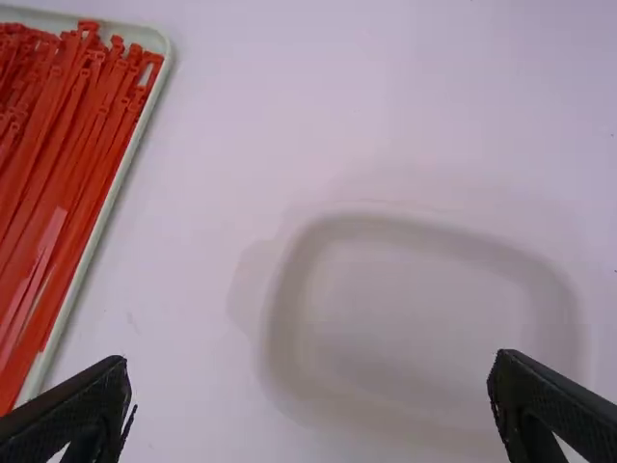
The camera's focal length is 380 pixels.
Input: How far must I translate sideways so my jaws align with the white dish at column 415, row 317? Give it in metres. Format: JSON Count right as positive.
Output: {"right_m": 0.072}
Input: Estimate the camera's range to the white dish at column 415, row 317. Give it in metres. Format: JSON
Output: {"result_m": 0.264}
